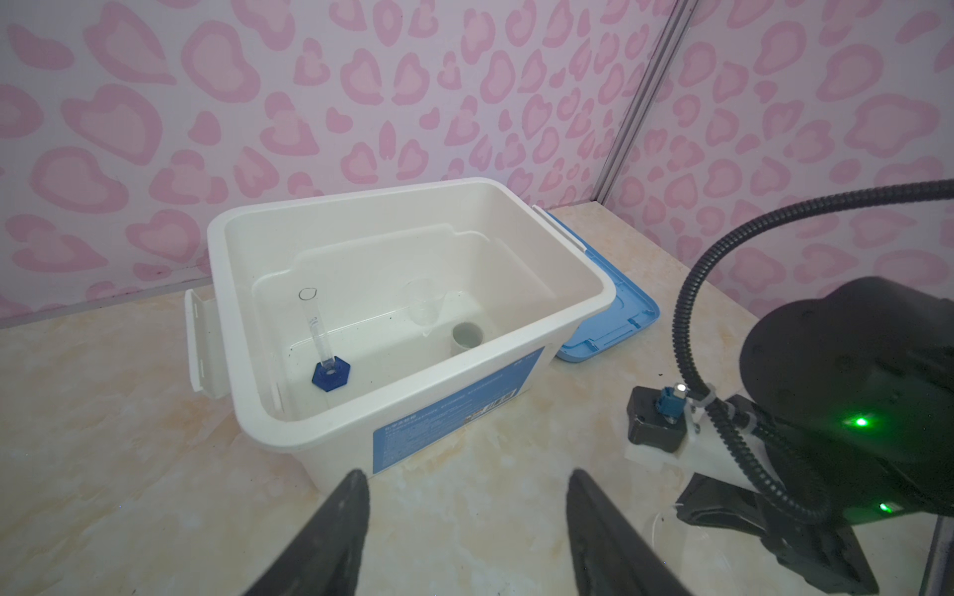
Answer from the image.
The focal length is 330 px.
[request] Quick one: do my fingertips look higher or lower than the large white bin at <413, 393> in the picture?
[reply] Lower.
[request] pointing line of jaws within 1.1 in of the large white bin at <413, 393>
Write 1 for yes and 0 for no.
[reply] 0
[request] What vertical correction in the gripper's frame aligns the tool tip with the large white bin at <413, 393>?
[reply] 2.3 in down.
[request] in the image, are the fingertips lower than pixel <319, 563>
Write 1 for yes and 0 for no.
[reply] 0.
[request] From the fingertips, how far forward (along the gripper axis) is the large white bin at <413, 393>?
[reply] Approximately 4.1 in.
